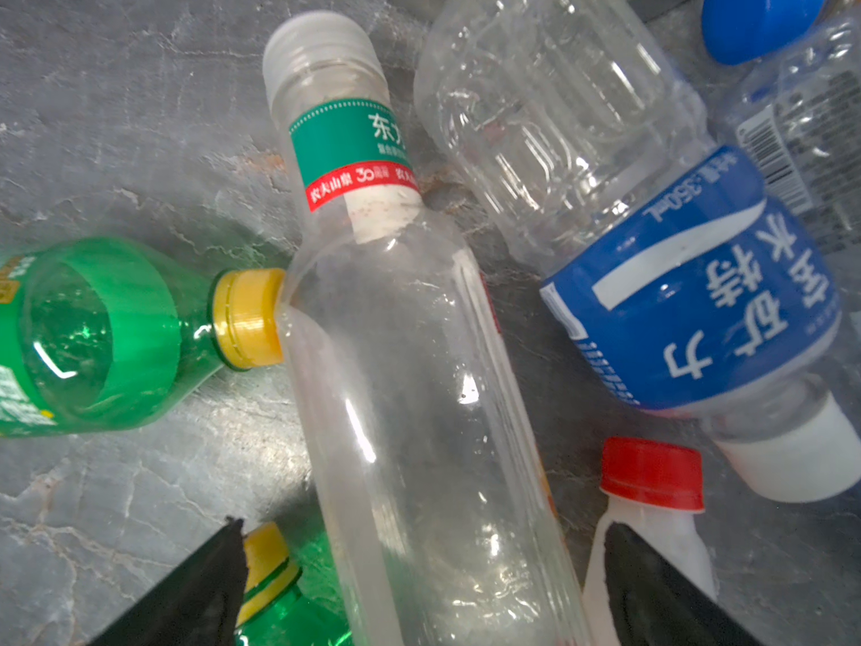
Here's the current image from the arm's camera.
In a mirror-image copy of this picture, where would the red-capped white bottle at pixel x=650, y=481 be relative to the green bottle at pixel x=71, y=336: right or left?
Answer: left
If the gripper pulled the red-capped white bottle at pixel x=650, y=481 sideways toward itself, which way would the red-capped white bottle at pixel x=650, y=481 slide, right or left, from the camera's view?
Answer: left
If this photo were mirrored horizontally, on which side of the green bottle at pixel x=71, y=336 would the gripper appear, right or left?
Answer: left
